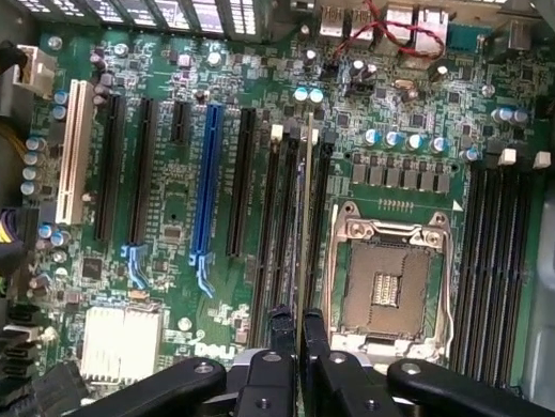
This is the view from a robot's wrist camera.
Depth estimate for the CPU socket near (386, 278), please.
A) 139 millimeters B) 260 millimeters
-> B
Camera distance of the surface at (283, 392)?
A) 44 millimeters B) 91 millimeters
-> B
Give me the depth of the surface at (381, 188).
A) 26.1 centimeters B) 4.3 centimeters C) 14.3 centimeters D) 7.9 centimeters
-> A
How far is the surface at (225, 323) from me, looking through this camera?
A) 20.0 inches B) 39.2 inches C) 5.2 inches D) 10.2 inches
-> D
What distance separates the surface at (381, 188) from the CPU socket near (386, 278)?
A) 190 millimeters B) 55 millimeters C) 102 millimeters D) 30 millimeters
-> B
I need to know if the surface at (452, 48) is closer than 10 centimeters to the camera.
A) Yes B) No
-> B
